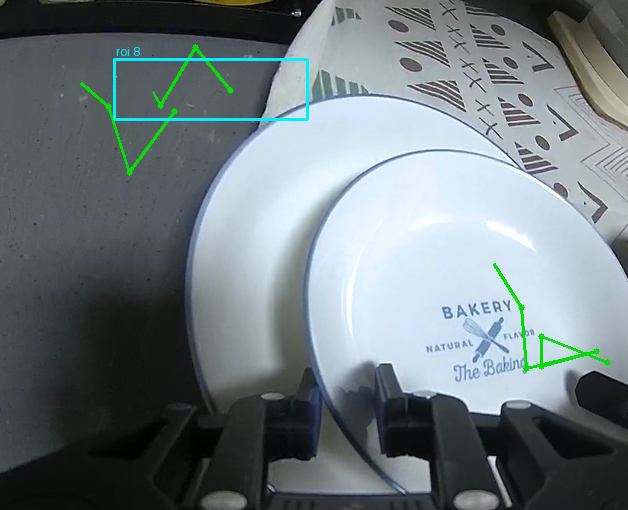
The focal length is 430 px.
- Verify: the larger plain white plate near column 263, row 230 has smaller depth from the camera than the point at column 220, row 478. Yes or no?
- No
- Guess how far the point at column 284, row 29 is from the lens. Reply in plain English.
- The distance from the camera to the point at column 284, row 29 is 24.6cm.
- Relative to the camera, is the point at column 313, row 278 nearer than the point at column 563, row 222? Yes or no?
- Yes
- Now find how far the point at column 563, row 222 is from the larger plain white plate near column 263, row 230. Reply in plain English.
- The Euclidean distance from the larger plain white plate near column 263, row 230 to the point at column 563, row 222 measures 15.4cm.
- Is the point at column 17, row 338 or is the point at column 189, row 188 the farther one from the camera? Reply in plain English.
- Of the point at column 17, row 338 and the point at column 189, row 188, the camera is farther from the point at column 189, row 188.
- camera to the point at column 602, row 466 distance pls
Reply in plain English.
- The distance between the lens and the point at column 602, row 466 is 5.7cm.
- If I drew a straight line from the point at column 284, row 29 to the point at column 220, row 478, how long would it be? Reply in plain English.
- A string stretched from the point at column 284, row 29 to the point at column 220, row 478 would measure 25.5cm.
